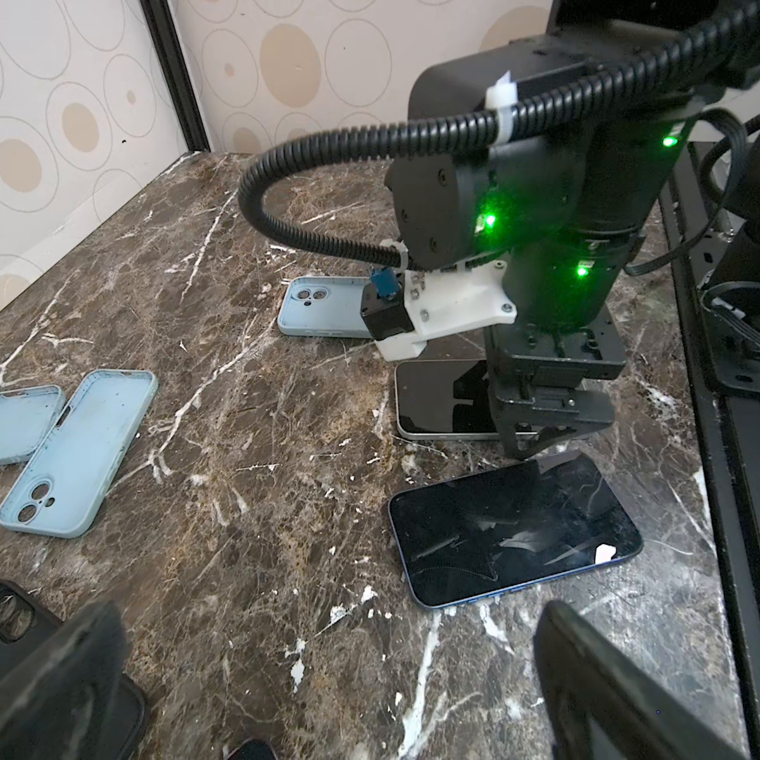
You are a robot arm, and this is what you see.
Q1. When handing tools across in bottom-to-top image order, which of the silver phone at pixel 437,401 or the blue-edged phone at pixel 512,526 passes over first?
(A) the silver phone (B) the blue-edged phone
A1. B

Q2. To centre the blue-edged phone at pixel 512,526 in the photo, should the blue-edged phone at pixel 512,526 be slid right or left, as seen from the camera?
(A) left (B) right
A2. A

